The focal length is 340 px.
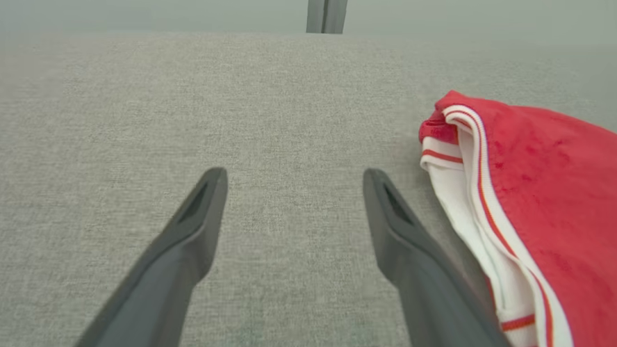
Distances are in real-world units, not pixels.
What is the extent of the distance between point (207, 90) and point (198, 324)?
18.3 centimetres

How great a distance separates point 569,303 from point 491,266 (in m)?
0.03

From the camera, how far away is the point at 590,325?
0.474 feet

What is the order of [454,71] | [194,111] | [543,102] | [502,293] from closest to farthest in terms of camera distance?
[502,293], [194,111], [543,102], [454,71]

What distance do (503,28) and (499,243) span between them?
74.3cm

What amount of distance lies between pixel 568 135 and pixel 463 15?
59.9 centimetres

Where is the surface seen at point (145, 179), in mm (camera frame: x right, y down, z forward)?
(-96, 3, 194)

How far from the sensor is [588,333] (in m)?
0.14

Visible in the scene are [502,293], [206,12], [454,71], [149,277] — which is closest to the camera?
[149,277]

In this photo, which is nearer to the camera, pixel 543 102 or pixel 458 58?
pixel 543 102

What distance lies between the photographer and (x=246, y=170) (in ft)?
0.68

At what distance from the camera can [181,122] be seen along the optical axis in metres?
0.23

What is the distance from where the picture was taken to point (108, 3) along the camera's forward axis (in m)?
0.57

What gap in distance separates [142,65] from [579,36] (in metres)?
0.93

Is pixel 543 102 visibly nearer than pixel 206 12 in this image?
Yes

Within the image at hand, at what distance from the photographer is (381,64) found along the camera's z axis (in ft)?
1.07

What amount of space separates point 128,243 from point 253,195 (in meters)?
0.07

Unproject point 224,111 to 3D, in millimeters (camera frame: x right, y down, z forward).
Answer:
(-61, -46, 246)

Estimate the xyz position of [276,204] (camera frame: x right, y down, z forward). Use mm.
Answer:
(-17, 17, 191)

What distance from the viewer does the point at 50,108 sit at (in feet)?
0.77

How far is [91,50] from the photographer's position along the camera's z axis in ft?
1.02

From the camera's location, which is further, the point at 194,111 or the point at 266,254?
the point at 194,111

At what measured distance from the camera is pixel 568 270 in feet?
0.52
